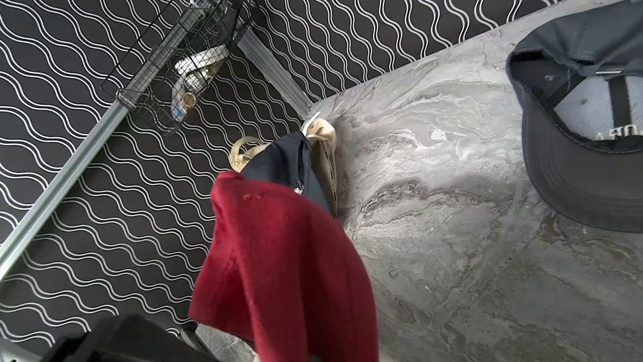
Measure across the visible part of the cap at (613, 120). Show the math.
Real span ≈ 23.6 cm
Edges: (613, 3), (613, 229)
Span in pixels = 229 - 3 = 226 px
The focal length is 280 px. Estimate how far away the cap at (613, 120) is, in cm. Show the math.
Depth = focal length * real span / span in pixels = 280 * 23.6 / 226 = 29.2 cm
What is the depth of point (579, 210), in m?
0.274
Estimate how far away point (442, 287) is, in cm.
34.0
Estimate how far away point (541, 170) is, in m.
0.285
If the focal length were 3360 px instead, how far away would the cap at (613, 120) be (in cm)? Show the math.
Depth = focal length * real span / span in pixels = 3360 * 23.6 / 226 = 350.9 cm
